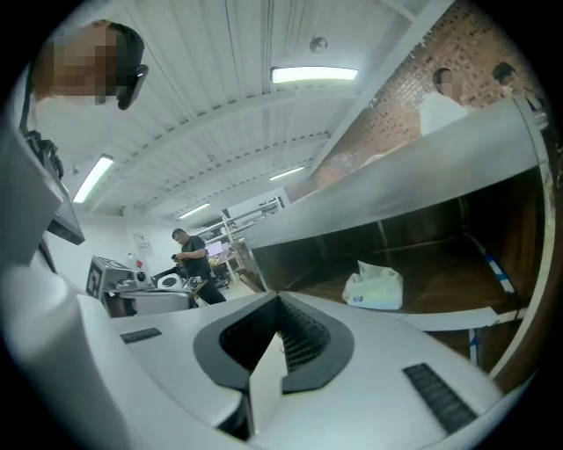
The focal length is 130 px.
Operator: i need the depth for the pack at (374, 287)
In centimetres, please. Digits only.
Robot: 24.7
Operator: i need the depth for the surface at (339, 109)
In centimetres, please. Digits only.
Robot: 179.7
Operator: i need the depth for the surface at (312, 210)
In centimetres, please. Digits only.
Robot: 24.7
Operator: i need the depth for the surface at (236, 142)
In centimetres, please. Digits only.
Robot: 192.8
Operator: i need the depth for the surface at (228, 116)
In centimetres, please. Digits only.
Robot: 127.3
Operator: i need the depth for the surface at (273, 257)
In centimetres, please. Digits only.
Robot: 55.7
